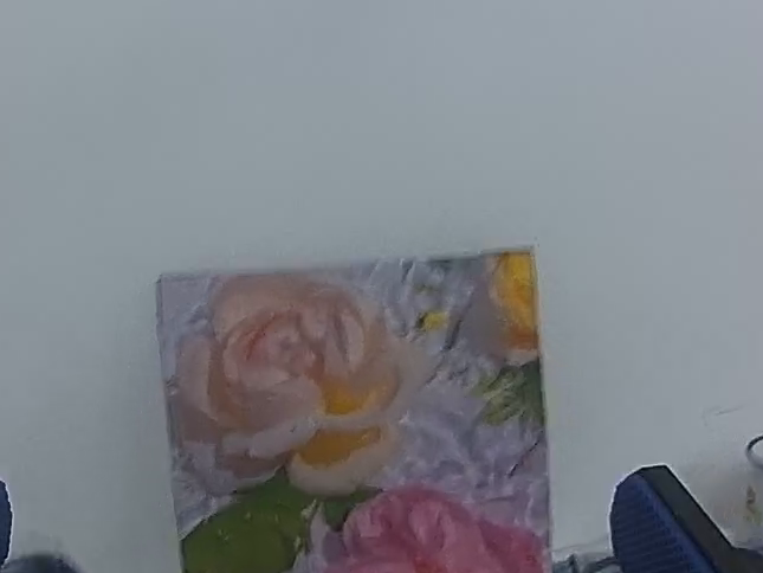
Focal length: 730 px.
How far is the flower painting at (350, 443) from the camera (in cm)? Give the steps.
Actual size ~ 29.3 cm
Opposite edges: (172, 456), (544, 429)
Apparent size = sqrt((544 - 172)**2 + (456 - 429)**2) = 373 px
Depth = focal length * actual size / apparent size = 730 * 29.3 / 373 = 57.3 cm
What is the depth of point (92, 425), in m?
0.569
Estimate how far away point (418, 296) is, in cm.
56.4
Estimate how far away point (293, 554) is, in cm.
52.8
